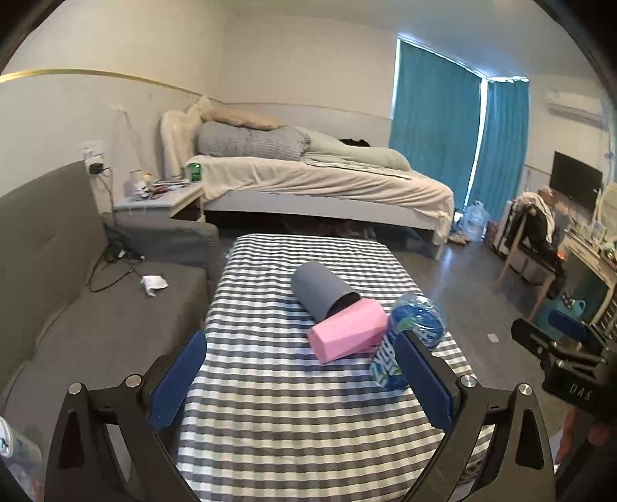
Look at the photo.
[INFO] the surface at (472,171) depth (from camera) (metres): 2.80
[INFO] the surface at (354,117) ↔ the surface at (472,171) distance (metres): 2.07
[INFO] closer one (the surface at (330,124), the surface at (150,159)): surface at (150,159)
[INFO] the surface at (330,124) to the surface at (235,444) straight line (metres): 3.11
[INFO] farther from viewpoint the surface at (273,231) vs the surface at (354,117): surface at (354,117)
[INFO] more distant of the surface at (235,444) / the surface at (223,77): surface at (223,77)
